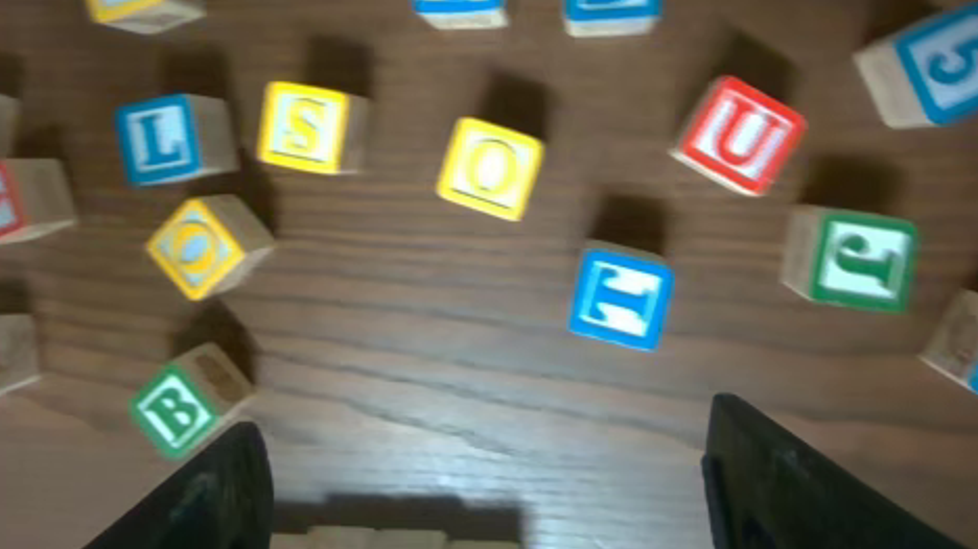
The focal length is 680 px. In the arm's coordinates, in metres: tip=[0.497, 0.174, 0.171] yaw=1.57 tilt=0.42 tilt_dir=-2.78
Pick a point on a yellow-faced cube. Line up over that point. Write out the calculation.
Yellow-faced cube: at (490, 170)
Going straight down, the gripper lands at: (539, 294)
Gap right in the image ≈ -0.015 m
Gap up in the image ≈ 0.047 m
Image right, in the arm's axes = (cos(yaw), sin(yaw)) = (cos(1.57), sin(1.57)) = (0.001, 1.000)
Image up, in the arm's axes = (-sin(yaw), cos(yaw)) = (-1.000, 0.001)
Move = gap right * image right + gap up * image up = -0.015 * (0.001, 1.000) + 0.047 * (-1.000, 0.001) = (-0.047, -0.015) m
Goal = tip + move = (0.497, 0.174) + (-0.047, -0.015) = (0.450, 0.159) m
Length of the move = sqrt((-0.047)^2 + (-0.015)^2) = 0.049 m
Lined up before the move (within 0.02 m)? 0.049 >= 0.02, so no
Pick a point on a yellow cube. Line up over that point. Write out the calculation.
Yellow cube: at (212, 243)
Going straight down, the gripper lands at: (539, 294)
Gap right in the image ≈ -0.121 m
Gap up in the image ≈ 0.020 m
Image right, in the arm's axes = (cos(yaw), sin(yaw)) = (cos(1.57), sin(1.57)) = (0.001, 1.000)
Image up, in the arm's axes = (-sin(yaw), cos(yaw)) = (-1.000, 0.001)
Move = gap right * image right + gap up * image up = -0.121 * (0.001, 1.000) + 0.020 * (-1.000, 0.001) = (-0.020, -0.121) m
Goal = tip + move = (0.497, 0.174) + (-0.020, -0.121) = (0.477, 0.053) m
Length of the move = sqrt((-0.020)^2 + (-0.121)^2) = 0.123 m
Lined up before the move (within 0.02 m)? 0.123 >= 0.02, so no
